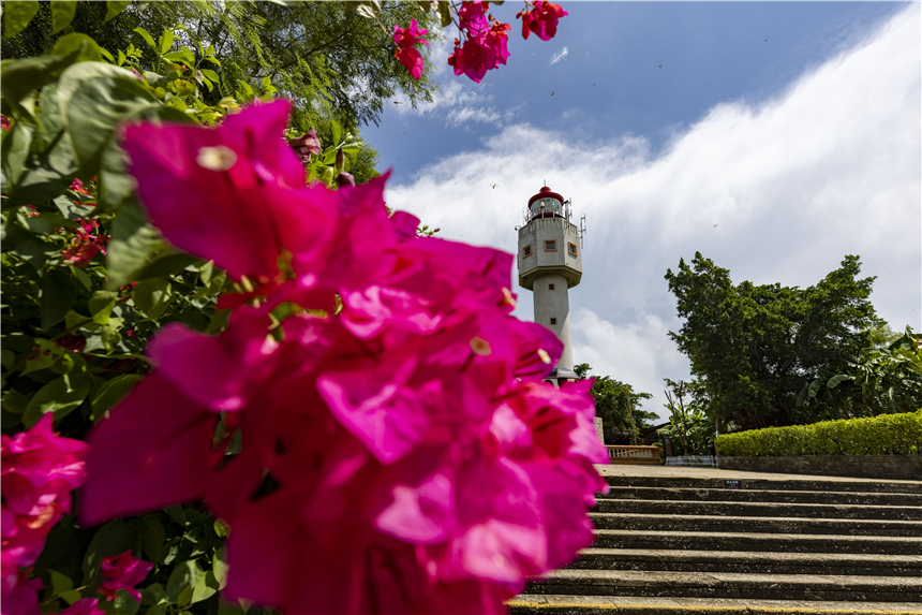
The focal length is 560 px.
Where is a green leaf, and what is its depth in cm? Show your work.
Position in the image: (117, 159)
Edges: (110, 275), (160, 105)
Size in pixels = sqrt((160 - 110)**2 + (275 - 105)**2) = 177 px
True size ~ 7.8 cm
Depth = focal length * true size / size in pixels = 560 * 7.8 / 177 = 24.7 cm
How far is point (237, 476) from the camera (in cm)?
22.1
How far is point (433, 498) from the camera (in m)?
0.207
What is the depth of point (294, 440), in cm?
22.3
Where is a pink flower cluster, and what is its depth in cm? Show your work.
Position in the image: (346, 393)
Edges: (128, 131), (522, 586)
Size in pixels = sqrt((522 - 128)**2 + (586 - 131)**2) = 602 px
True size ~ 23.7 cm
Depth = focal length * true size / size in pixels = 560 * 23.7 / 602 = 22.0 cm
